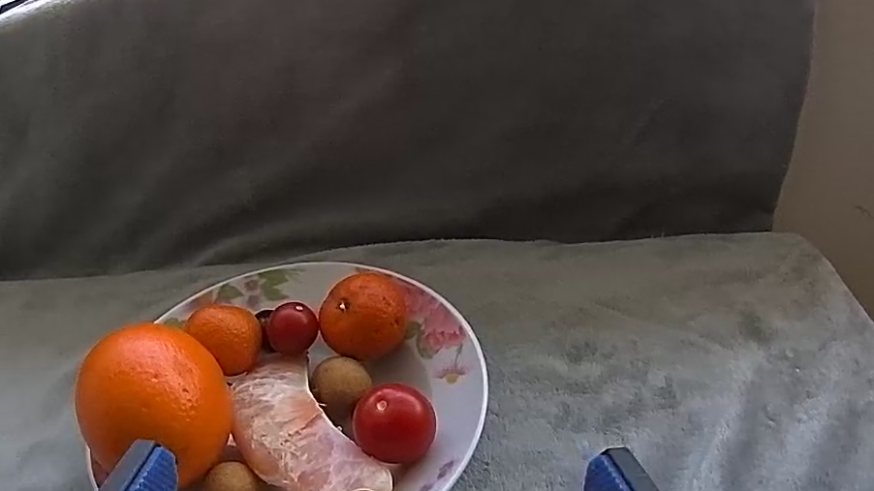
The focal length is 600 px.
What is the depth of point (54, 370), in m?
0.318
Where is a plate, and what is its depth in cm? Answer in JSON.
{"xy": [439, 359], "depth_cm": 26.2}
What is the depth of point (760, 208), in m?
0.349
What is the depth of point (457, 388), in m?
0.243
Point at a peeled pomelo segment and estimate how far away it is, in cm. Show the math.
Position in the image: (283, 434)
Endpoints: (261, 479), (333, 424)
Span in the image = √((333 − 261)² + (479 − 424)²) = 91 px
True span ≈ 3.5 cm
Depth = focal length × true span / span in the image = 600 × 3.5 / 91 = 23.1 cm
